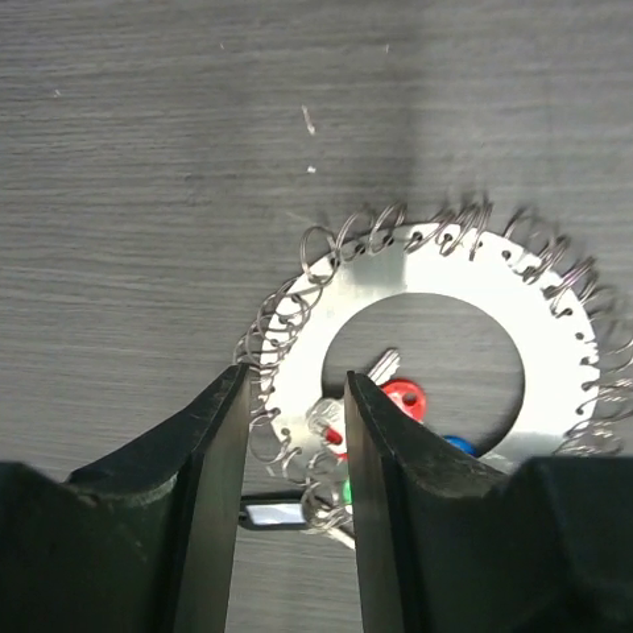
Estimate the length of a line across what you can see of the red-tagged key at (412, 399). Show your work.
True size ~ 2.1 cm
Opposite edges: (392, 380), (425, 412)
Size in the image = sqrt((425 - 392)**2 + (412 - 380)**2) = 46 px
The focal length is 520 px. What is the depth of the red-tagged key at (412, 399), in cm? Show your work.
Depth = focal length * true size / size in the image = 520 * 2.1 / 46 = 23.7 cm
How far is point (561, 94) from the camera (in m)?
0.17
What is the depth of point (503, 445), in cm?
23.2
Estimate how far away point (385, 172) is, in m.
0.19
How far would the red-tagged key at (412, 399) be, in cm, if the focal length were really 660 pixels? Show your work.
Depth = focal length * true size / size in the image = 660 * 2.1 / 46 = 30.1 cm
